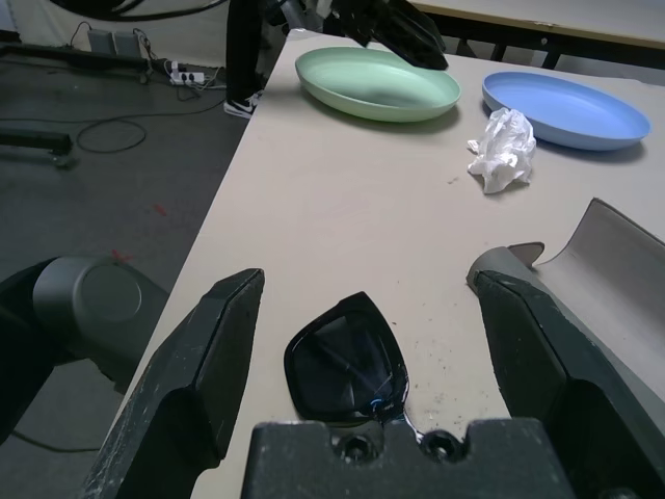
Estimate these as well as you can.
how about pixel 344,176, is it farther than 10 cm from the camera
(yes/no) Yes.
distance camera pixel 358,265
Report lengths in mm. About 250 mm.
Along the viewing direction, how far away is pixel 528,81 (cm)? About 54.5 cm.
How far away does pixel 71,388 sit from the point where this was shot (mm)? About 862 mm.
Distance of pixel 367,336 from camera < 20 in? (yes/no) Yes.
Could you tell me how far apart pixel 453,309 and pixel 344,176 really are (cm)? About 14.2 cm.
